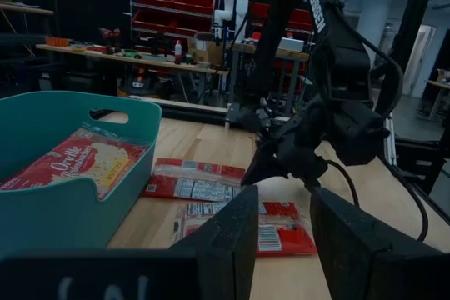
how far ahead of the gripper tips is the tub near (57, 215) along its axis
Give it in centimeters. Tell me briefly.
9.0 cm or so.

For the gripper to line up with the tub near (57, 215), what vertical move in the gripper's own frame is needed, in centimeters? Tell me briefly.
6.7 cm down.

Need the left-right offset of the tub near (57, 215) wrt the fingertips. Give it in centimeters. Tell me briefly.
Probably 17.8 cm to the left.

